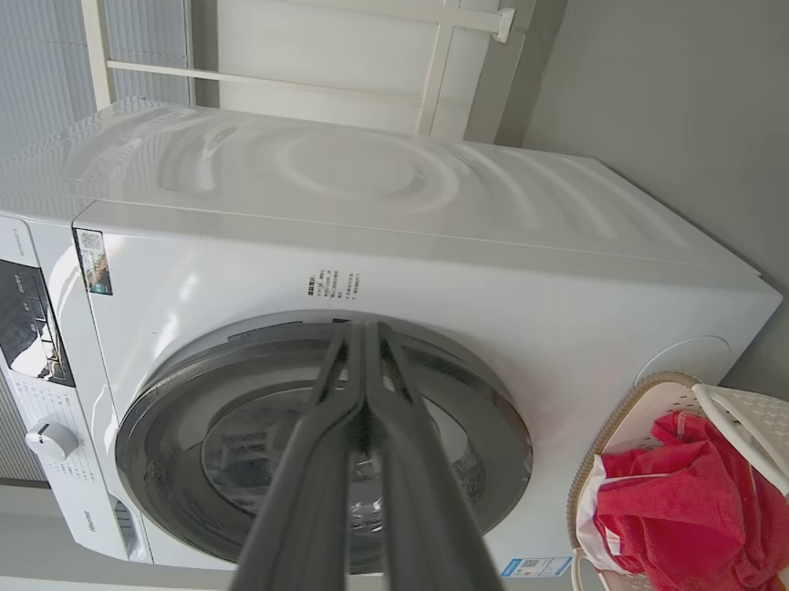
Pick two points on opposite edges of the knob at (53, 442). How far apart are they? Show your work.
Real span: about 5.5 cm
Edges: (35, 424), (67, 456)
Apparent span = sqrt((67 - 35)^2 + (456 - 424)^2) = 45 px
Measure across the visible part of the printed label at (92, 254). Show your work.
Real span: about 6.2 cm
Edges: (88, 229), (99, 293)
Apparent span = sqrt((99 - 88)^2 + (293 - 229)^2) = 65 px
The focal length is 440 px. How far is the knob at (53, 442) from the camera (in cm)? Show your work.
Depth = focal length * real span / apparent span = 440 * 5.5 / 45 = 53.8 cm
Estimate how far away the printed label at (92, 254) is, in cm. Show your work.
Depth = focal length * real span / apparent span = 440 * 6.2 / 65 = 42.0 cm
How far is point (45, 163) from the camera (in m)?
0.485
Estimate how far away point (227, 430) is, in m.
0.530
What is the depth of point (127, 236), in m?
0.388
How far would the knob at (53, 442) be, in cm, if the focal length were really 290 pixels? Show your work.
Depth = focal length * real span / apparent span = 290 * 5.5 / 45 = 35.4 cm
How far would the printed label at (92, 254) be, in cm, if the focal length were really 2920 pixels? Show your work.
Depth = focal length * real span / apparent span = 2920 * 6.2 / 65 = 278.5 cm
